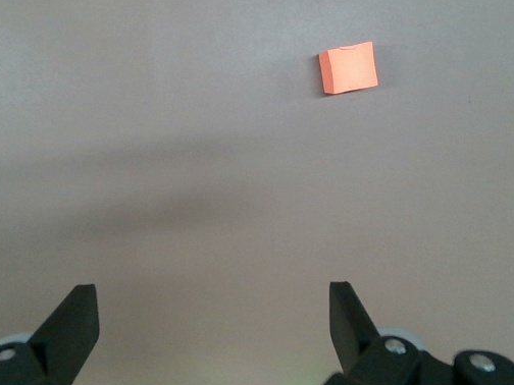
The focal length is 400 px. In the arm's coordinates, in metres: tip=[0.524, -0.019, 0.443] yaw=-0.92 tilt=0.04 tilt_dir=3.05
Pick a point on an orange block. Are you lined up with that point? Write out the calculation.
Orange block: at (347, 66)
Where the gripper would land: (238, 141)
Offset right in the picture ≈ 0.152 m
Offset up in the picture ≈ 0.109 m
Picture right, in the arm's axes = (cos(yaw), sin(yaw)) = (cos(-0.92), sin(-0.92)) = (0.606, -0.796)
Picture up, in the arm's axes = (-sin(yaw), cos(yaw)) = (0.796, 0.606)
Move = offset right · picture right + offset up · picture up = 0.152 · (0.606, -0.796) + 0.109 · (0.796, 0.606) = (0.179, -0.055) m
New position = tip + move = (0.524, -0.019) + (0.179, -0.055) = (0.703, -0.074) m
Length of the move = √(0.179² + (-0.055)²) = 0.187 m
Lined up (within 0.02 m)? 0.187 ≥ 0.02, so no
